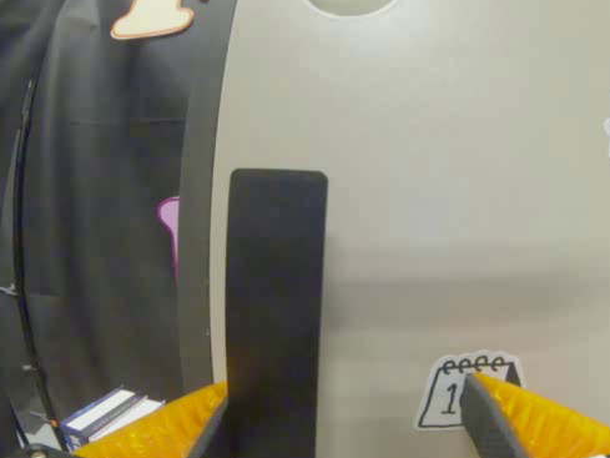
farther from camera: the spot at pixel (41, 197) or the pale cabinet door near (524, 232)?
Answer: spot at pixel (41, 197)
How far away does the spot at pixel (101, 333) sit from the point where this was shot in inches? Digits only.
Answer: 26.4
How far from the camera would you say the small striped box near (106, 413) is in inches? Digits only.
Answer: 18.3
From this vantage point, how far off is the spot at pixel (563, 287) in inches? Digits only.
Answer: 5.1
